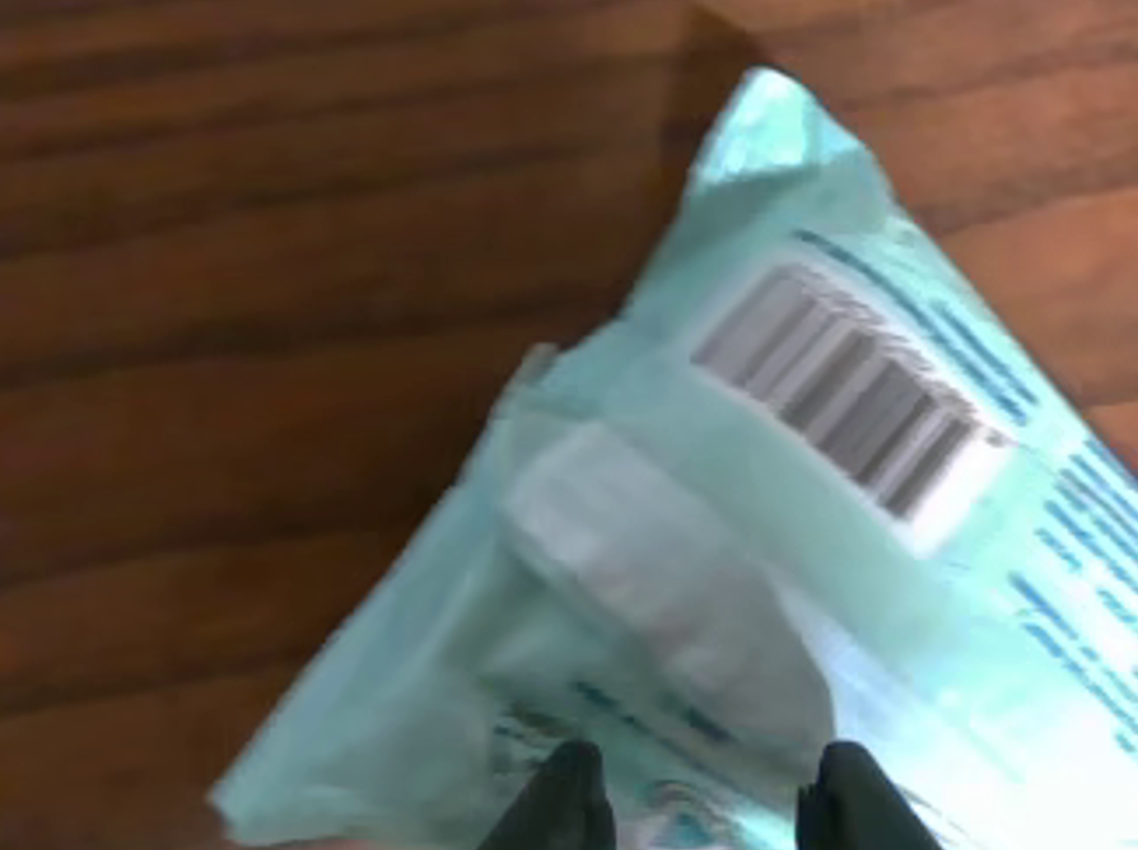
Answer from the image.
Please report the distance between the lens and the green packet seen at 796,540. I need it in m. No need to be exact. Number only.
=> 0.10
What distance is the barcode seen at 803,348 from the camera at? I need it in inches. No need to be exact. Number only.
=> 4
